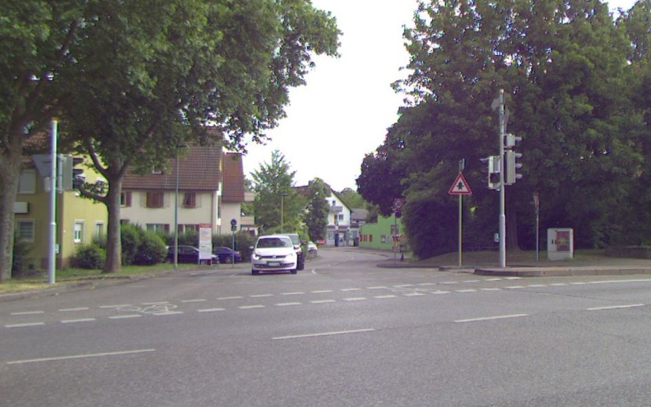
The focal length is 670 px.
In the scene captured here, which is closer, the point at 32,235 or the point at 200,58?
the point at 200,58

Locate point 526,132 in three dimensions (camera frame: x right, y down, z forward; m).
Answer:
(9.96, -3.39, 32.54)

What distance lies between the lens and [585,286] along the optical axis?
45.4 feet

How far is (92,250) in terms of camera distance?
4200 cm

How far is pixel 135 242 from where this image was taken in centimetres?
4847

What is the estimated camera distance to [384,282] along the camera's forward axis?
1506 centimetres

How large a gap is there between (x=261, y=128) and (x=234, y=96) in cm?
768

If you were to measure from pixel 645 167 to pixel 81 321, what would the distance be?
30698 mm

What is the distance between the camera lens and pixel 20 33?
16.9 m

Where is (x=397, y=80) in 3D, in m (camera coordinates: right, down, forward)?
(3.93, -6.40, 36.21)

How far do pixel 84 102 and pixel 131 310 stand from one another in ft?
70.3

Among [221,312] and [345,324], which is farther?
[221,312]

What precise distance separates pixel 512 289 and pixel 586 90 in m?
22.7

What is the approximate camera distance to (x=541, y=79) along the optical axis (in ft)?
99.8

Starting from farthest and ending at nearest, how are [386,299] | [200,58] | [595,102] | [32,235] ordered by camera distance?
[32,235] > [595,102] > [200,58] > [386,299]

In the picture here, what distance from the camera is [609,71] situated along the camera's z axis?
34430 millimetres

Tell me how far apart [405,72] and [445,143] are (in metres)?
5.15

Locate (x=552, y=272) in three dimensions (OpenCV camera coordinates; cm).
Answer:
(598, 174, 1717)

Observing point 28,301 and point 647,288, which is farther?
point 647,288

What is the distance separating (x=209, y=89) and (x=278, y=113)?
13.2 ft

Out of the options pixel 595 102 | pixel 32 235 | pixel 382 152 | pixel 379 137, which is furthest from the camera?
pixel 379 137

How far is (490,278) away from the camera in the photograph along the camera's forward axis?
15.5 m

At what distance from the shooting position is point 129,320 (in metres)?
9.57
